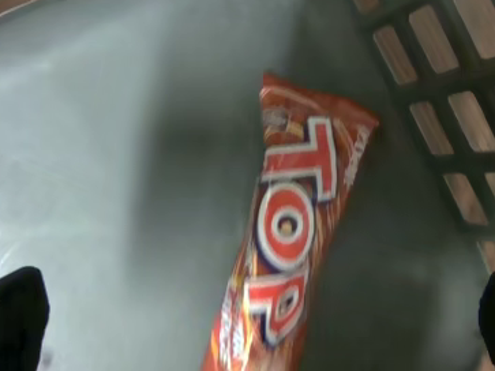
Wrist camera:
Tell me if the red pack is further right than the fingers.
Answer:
Yes
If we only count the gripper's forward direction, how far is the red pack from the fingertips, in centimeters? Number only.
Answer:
10.1
